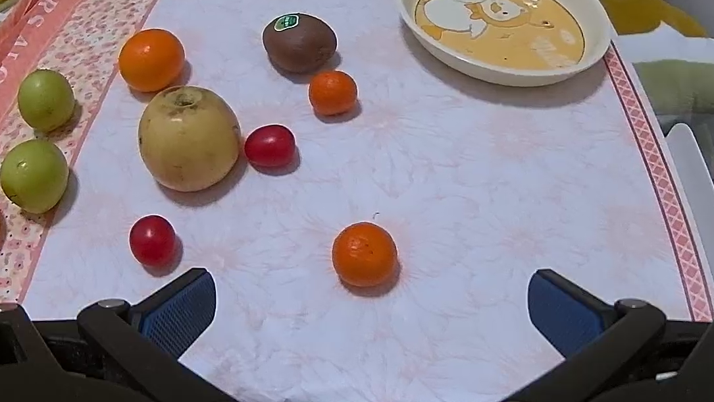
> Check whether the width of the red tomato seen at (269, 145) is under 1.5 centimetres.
No.
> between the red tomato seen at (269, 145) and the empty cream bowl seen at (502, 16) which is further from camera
The empty cream bowl.
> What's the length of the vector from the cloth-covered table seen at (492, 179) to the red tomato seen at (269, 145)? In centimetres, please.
15.4 centimetres.
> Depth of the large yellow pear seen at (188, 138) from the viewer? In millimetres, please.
292 millimetres.
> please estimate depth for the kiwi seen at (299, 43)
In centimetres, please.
37.3 centimetres.
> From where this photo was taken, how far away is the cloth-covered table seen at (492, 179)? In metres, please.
0.335 metres.
